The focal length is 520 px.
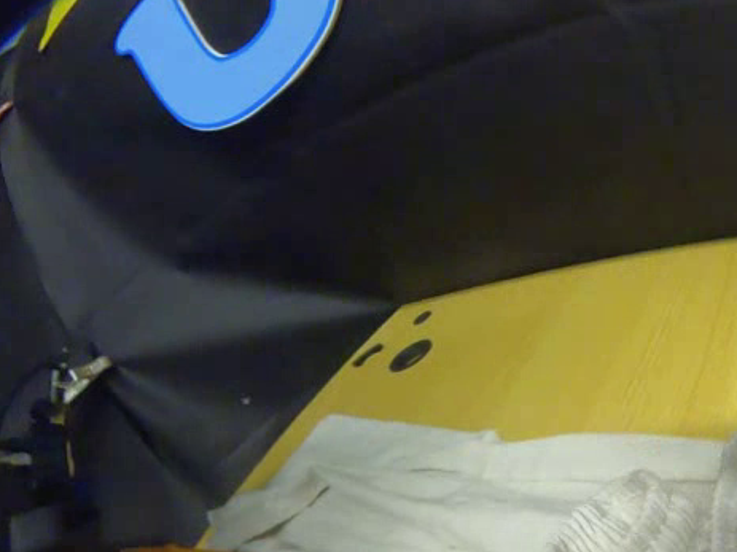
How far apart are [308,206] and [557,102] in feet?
0.91

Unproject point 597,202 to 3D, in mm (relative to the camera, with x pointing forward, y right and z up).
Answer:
(380, 176, 73)

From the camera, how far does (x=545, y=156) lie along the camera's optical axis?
37.7 centimetres

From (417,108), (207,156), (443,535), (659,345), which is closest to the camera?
(443,535)

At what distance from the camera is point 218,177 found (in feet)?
1.84

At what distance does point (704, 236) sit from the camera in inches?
13.77

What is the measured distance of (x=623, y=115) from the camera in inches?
12.90

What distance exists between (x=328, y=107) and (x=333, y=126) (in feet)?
0.07

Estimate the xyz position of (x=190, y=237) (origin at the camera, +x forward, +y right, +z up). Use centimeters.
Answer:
(65.4, -24.1, 6.9)

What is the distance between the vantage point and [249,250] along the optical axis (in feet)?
2.06

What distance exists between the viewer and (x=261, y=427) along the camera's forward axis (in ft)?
2.46

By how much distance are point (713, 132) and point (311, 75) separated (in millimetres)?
327

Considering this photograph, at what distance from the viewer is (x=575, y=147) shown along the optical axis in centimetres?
36.1

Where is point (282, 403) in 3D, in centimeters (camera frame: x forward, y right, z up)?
(74.0, -13.5, -19.9)

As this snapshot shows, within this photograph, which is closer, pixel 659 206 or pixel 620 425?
pixel 620 425

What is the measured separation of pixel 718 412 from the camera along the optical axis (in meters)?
0.20

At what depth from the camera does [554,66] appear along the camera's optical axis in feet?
1.09

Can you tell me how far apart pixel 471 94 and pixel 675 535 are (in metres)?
0.36

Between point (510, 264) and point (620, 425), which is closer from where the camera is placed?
point (620, 425)

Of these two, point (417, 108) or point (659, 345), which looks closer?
point (659, 345)

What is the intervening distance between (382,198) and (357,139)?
0.235ft

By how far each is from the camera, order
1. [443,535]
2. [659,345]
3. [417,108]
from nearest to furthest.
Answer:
[443,535] < [659,345] < [417,108]

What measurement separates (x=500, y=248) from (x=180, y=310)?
468mm
